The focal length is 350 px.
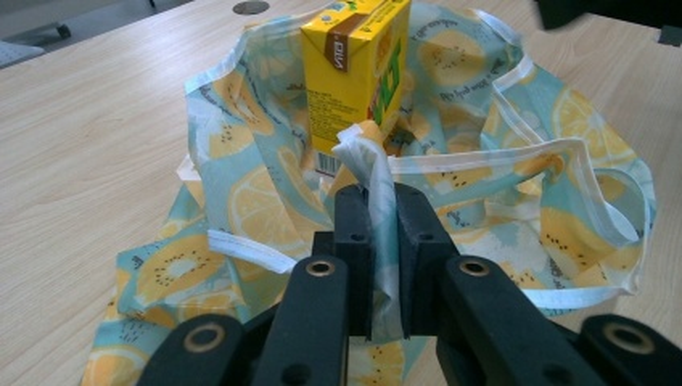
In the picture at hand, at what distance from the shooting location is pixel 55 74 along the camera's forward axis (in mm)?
365

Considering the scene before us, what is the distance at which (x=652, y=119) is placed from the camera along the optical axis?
0.29 meters

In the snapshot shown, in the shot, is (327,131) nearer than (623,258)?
No

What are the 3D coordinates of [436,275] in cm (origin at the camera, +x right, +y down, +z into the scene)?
(2.1, 1.8, 7.7)

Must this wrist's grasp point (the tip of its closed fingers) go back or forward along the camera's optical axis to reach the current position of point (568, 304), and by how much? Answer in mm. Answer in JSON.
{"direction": "forward", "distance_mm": 24}

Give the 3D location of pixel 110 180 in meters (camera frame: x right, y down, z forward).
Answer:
(-0.174, -0.009, 0.262)

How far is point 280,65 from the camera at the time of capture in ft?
0.72

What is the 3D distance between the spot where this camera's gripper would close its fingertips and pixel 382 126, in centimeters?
13.6

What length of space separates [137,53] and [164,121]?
5.69 inches

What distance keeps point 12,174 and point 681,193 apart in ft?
1.61

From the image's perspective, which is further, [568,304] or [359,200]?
[568,304]

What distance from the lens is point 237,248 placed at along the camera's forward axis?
0.14 metres

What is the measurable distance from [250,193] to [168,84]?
253mm

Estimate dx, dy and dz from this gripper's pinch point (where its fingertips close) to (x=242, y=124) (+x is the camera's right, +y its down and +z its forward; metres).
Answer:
(-0.061, -0.043, 0.066)

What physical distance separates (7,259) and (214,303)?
0.521ft

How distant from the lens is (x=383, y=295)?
0.282ft

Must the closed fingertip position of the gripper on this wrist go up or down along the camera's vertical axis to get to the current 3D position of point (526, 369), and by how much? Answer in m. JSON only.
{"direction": "down", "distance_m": 0.017}

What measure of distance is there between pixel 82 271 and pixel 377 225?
8.23 inches

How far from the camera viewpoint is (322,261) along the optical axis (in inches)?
2.93

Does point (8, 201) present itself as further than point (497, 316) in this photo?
Yes

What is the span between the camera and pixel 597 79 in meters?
0.34

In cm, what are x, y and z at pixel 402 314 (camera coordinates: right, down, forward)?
(1.5, 2.9, 8.4)

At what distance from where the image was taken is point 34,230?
233 millimetres

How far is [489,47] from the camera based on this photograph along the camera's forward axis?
0.747ft

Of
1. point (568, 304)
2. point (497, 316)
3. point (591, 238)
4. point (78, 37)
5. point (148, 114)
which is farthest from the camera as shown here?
point (78, 37)

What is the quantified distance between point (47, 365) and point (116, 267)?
0.06 metres

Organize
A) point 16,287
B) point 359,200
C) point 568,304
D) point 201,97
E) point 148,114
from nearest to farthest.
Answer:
point 359,200, point 568,304, point 201,97, point 16,287, point 148,114
